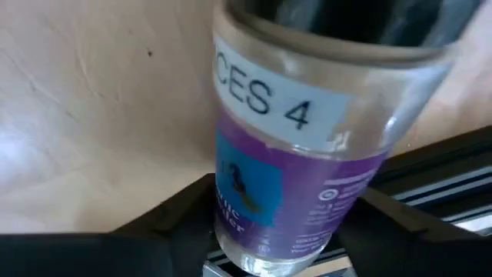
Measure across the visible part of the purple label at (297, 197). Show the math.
Real size ≈ 4.0 cm
Opposite edges: (216, 177), (347, 210)
Apparent size = √((347 - 216)² + (210 - 177)²) = 135 px
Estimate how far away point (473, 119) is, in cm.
12.1
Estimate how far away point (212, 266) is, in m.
0.154
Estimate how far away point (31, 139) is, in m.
0.090
